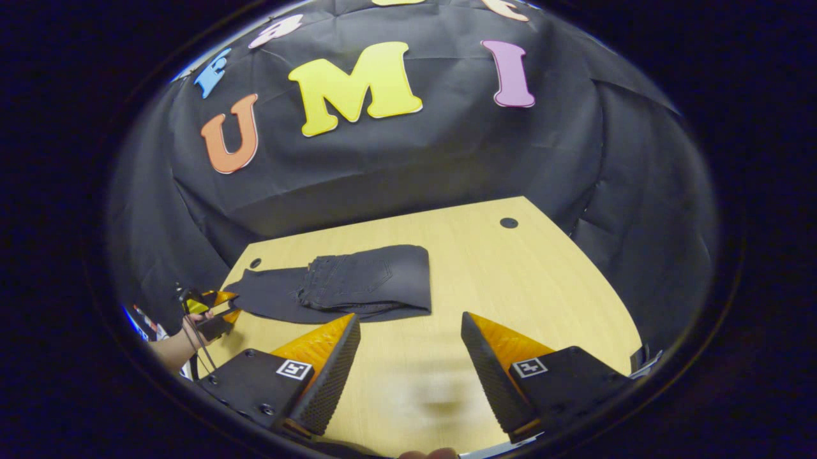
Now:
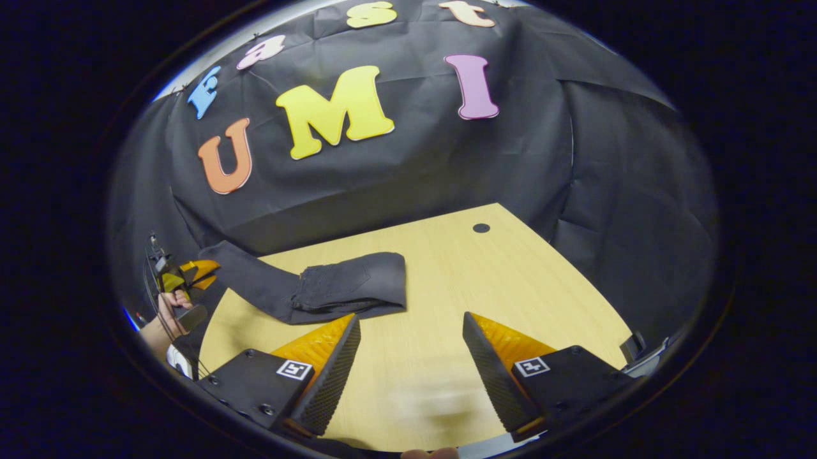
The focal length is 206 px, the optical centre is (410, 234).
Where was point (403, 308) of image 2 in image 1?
[428, 312]
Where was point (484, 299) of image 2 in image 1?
[513, 305]
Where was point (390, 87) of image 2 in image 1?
[420, 65]
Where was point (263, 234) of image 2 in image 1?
[268, 217]
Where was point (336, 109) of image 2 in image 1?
[357, 84]
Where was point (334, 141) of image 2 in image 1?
[353, 118]
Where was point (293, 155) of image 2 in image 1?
[305, 132]
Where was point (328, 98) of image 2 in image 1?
[348, 72]
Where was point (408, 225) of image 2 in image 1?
[429, 214]
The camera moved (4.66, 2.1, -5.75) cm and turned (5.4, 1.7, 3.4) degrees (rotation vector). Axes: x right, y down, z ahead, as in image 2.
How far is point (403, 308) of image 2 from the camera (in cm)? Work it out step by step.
In image 1: (428, 312)
Lens distortion: too large to triangulate
Depth ≈ 40.6 cm
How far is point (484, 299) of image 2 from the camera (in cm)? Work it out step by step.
In image 1: (513, 305)
Lens distortion: too large to triangulate
Depth ≈ 38.9 cm
